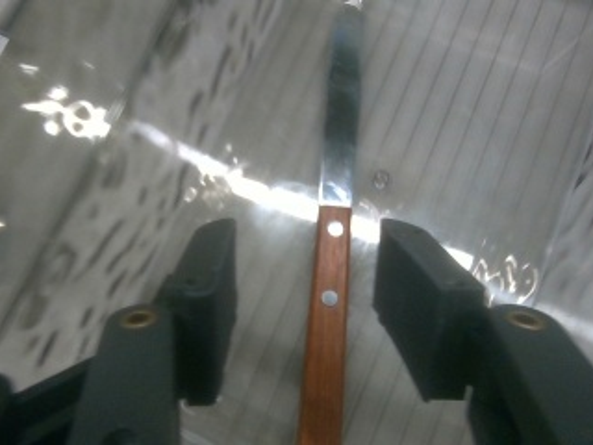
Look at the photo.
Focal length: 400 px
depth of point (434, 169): 0.180 meters
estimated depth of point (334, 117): 0.180 meters
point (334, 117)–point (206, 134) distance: 0.057 meters
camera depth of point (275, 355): 0.164 meters
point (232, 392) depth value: 0.161 meters
